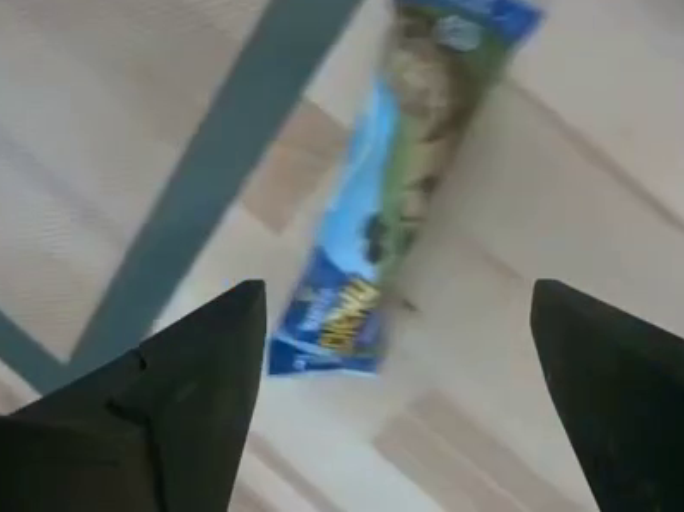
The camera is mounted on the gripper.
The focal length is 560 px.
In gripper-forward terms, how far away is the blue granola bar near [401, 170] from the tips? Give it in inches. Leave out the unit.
2.2
